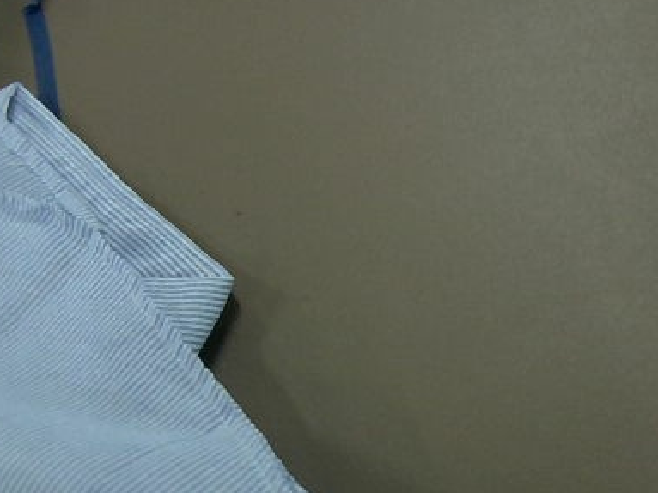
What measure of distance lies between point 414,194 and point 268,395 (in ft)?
0.31

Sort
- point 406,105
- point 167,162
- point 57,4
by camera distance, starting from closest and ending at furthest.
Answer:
point 406,105, point 167,162, point 57,4

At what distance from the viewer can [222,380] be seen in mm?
302

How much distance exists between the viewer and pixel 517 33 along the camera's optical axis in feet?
1.08

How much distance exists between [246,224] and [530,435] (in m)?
0.14

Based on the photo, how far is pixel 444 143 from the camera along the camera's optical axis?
317mm

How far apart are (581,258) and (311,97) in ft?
0.45

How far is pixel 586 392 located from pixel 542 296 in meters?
0.04

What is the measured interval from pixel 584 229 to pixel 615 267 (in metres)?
0.02

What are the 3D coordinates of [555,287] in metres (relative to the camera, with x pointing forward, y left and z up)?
(0.277, -0.081, -0.015)

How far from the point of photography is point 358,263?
306mm

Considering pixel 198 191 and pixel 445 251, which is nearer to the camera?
pixel 445 251

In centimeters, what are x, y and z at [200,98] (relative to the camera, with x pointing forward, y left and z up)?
(36.5, 5.6, 6.5)

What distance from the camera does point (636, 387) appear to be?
0.829ft

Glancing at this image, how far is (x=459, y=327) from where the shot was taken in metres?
0.28

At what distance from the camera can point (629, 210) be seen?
28.0 cm

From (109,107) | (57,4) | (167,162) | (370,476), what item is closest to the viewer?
(370,476)

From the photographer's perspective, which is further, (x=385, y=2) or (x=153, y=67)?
(x=153, y=67)

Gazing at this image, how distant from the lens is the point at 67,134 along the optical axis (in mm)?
374

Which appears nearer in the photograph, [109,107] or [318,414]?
[318,414]

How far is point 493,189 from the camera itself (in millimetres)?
301

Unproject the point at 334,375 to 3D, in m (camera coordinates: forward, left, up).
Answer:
(0.289, -0.002, -0.047)

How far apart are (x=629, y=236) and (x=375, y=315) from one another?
0.318ft
